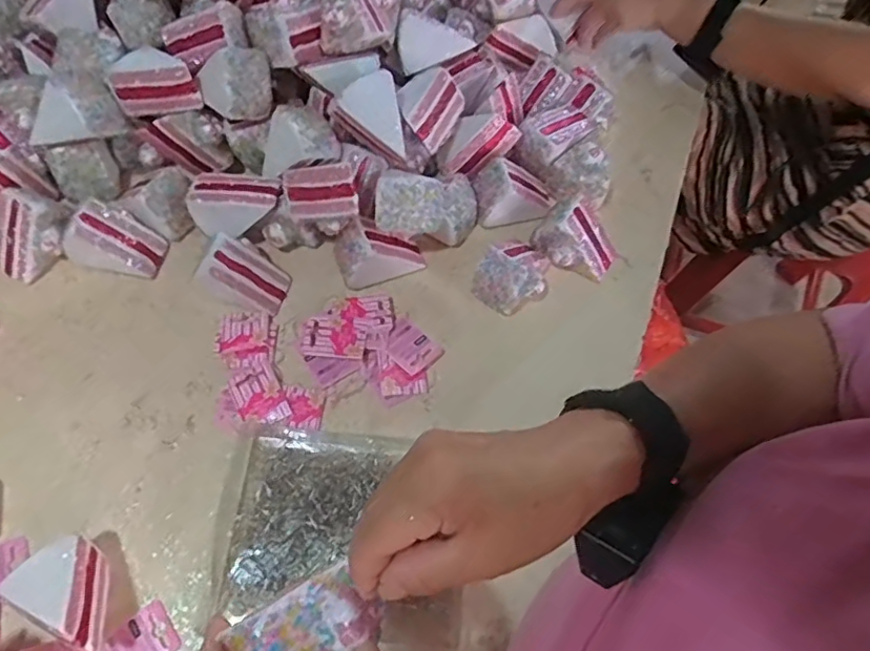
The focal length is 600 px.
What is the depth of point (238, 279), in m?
0.576
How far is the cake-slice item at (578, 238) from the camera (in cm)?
65.3
